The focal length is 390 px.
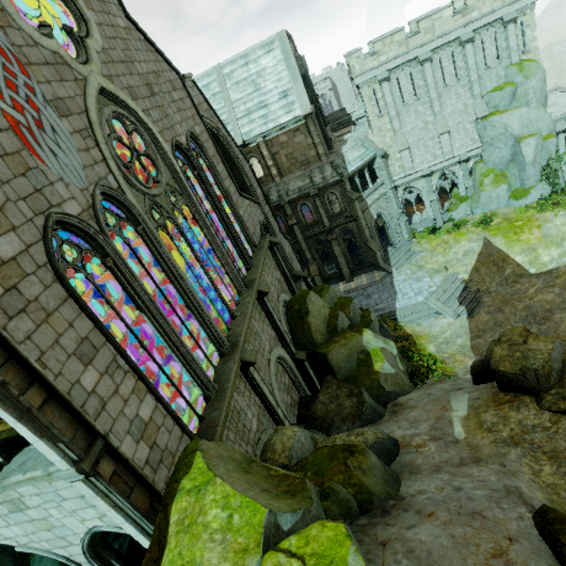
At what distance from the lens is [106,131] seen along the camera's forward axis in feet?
40.3

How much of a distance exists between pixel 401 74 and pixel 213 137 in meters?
18.3

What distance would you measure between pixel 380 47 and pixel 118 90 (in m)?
24.7

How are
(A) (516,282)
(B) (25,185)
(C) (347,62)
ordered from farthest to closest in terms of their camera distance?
(C) (347,62), (A) (516,282), (B) (25,185)

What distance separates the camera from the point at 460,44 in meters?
30.5

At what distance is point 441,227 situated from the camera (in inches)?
1446

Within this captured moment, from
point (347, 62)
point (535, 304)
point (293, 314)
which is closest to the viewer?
point (293, 314)

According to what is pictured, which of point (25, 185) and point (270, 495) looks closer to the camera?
point (270, 495)

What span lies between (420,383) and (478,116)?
77.1 ft

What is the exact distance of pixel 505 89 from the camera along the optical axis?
30.7 metres

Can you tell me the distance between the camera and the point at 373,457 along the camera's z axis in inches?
426

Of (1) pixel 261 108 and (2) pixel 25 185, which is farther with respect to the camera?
(1) pixel 261 108

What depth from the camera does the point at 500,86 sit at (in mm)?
31213

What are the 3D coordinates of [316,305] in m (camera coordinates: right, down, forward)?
(1.97, 1.34, 22.61)

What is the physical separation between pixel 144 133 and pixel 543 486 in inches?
671

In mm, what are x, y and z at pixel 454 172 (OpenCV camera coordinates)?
(15336, -9787, 34965)

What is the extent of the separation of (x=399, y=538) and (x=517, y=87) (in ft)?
114

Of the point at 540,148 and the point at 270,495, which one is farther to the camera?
the point at 540,148

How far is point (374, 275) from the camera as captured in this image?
3534cm

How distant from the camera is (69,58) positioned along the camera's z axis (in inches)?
459

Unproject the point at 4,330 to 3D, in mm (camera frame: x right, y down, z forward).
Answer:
(-4887, 841, 7038)

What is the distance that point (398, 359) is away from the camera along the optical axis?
21517mm

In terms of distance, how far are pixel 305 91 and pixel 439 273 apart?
1793 centimetres
